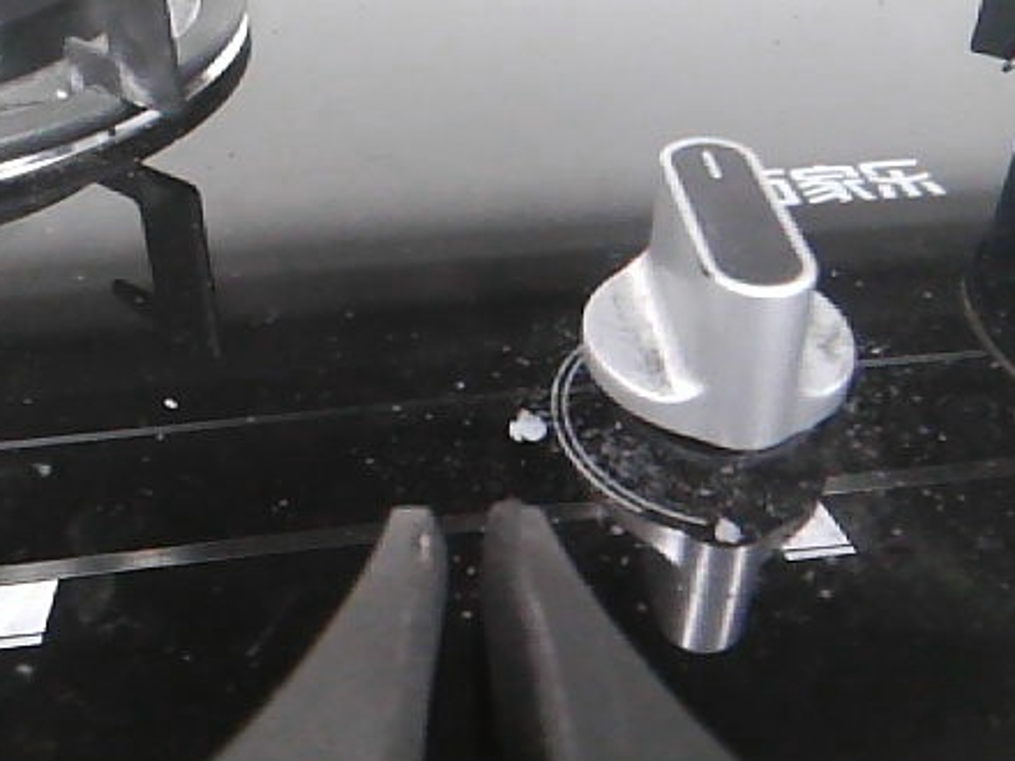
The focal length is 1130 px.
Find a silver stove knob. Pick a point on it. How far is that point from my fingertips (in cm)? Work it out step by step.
Where the fingertips would meet: at (463, 589), depth: about 11.6 cm
Silver stove knob: at (713, 337), depth: about 16.2 cm
Forward = object depth - fingertip depth = 16.2 - 11.6 = 4.6 cm
Right of the fingertips: about 3.6 cm
Down from the fingertips: about -2.3 cm
Distance = sqrt(forward^2 + right^2 + down^2) = sqrt(4.6^2 + 3.6^2 + (-2.3)^2) = 6.3 cm
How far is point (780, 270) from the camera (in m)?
0.158
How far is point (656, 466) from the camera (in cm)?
18.3
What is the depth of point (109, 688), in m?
0.154
